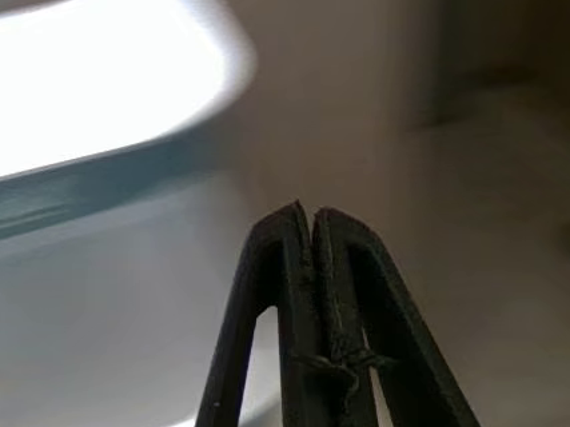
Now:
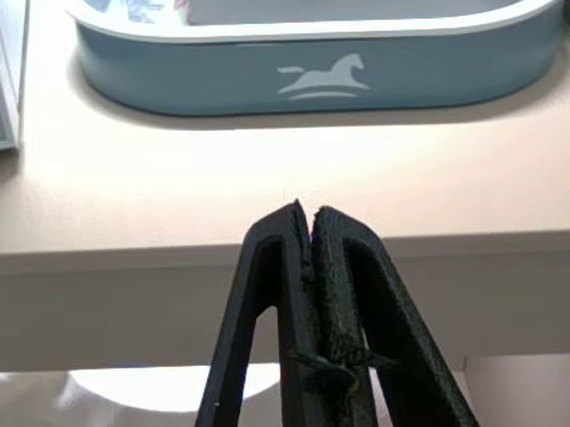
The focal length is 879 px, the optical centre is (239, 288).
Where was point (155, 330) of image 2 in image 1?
out of view
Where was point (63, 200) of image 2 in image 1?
out of view
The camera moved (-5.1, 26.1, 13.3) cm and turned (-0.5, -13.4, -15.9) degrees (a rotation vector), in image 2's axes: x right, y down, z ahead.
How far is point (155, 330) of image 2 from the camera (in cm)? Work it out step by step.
In image 1: out of view, so can't triangulate
Depth ≈ 50.9 cm
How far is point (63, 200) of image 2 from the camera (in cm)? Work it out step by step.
In image 1: out of view, so can't triangulate
Depth ≈ 50.2 cm
